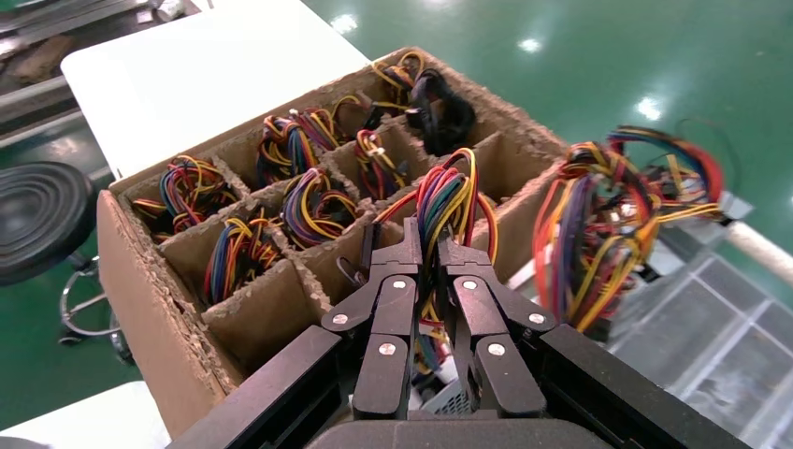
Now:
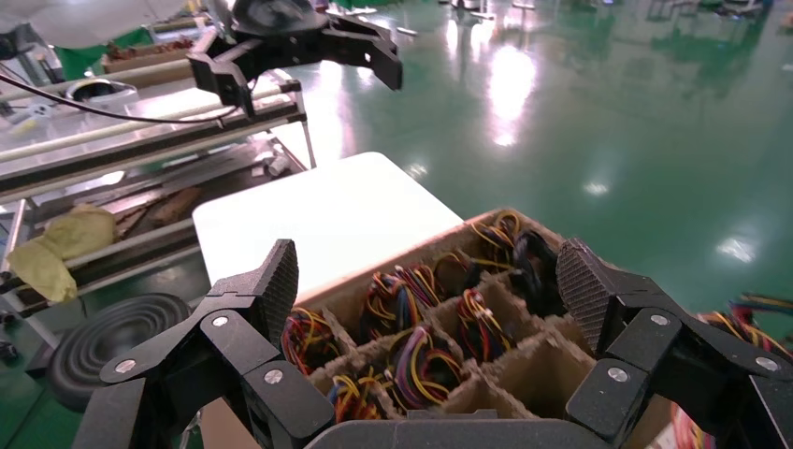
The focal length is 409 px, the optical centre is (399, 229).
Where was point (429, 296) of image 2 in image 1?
[327, 141]
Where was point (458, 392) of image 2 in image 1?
[352, 227]
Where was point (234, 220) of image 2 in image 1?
[117, 72]
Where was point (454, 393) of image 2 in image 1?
[348, 228]
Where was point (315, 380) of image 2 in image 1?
[209, 225]
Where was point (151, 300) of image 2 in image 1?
[37, 170]
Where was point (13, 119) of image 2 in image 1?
out of view
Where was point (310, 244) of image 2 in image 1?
[212, 99]
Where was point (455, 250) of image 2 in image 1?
[356, 92]
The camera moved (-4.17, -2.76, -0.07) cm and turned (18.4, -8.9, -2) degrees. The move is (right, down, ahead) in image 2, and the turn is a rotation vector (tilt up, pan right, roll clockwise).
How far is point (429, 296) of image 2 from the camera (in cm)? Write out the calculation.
In image 1: (327, 141)
Lens distortion: small
Without the rotation = (327, 141) rotated by (-18.4, 8.9, 2) degrees = (393, 273)
Parallax in x = 393 - 429 = -36 px
Pixels from centre = 393 - 399 = -6 px
Depth = (focal length * move right - pixels from centre * move ahead) / parallax = (409 * (-4.17) - (-6) * (-0.07)) / (-36) = (-1705.53 - 0.42) / (-36) = -1705.95 / (-36) = 47.4 cm
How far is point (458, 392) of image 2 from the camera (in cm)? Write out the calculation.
In image 1: (352, 227)
Lens distortion: small
Without the rotation = (352, 227) rotated by (-18.4, 8.9, 2) degrees = (413, 362)
Parallax in x = 413 - 458 = -45 px
Pixels from centre = 413 - 399 = 14 px
Depth = (focal length * move right - pixels from centre * move ahead) / parallax = (409 * (-4.17) - 14 * (-0.07)) / (-45) = (-1705.53 - (-0.98)) / (-45) = -1704.55 / (-45) = 37.9 cm
